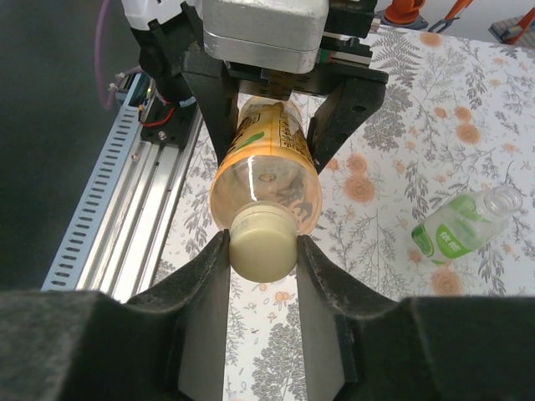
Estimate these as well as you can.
Measured left/right from the fingertips, the white-green label sits 0.206 m to the right.
Distance from the fingertips to the pale cap: 0.016 m.
The approach depth from the fingertips to the white-green label is about 0.123 m.
